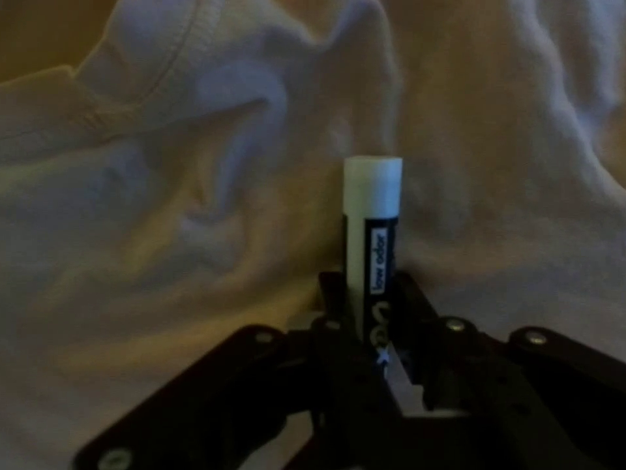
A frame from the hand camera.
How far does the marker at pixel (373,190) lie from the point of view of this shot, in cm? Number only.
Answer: 15.2
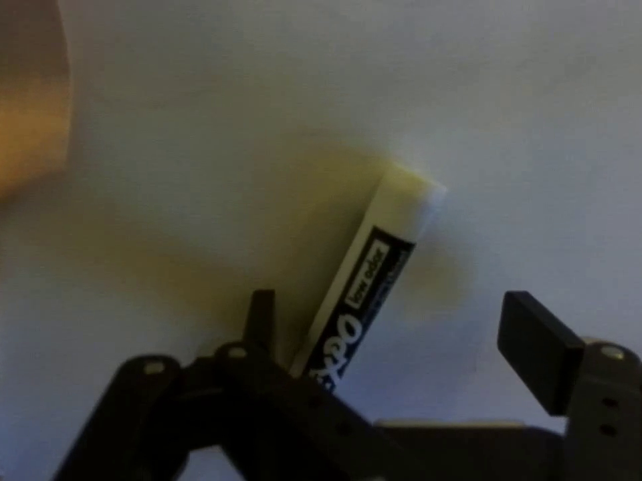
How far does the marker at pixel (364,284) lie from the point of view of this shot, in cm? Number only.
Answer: 15.2
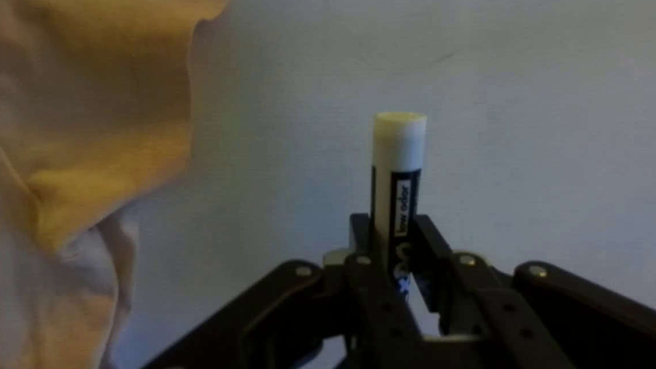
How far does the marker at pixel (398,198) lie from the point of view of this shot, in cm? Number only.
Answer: 15.2
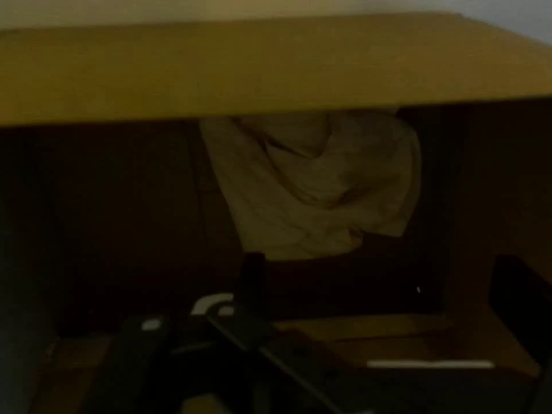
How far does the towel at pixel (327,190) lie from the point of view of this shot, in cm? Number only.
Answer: 46.3
